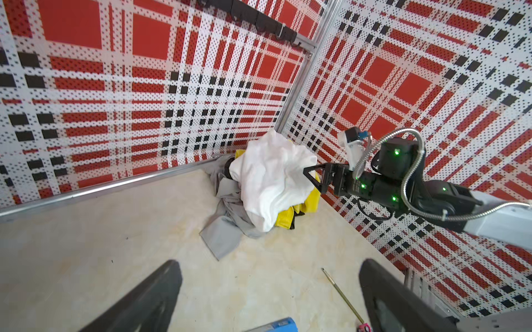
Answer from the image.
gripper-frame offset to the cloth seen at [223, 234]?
left: 11.6 cm, down: 28.8 cm and forward: 30.3 cm
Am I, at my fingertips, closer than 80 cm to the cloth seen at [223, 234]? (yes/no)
yes
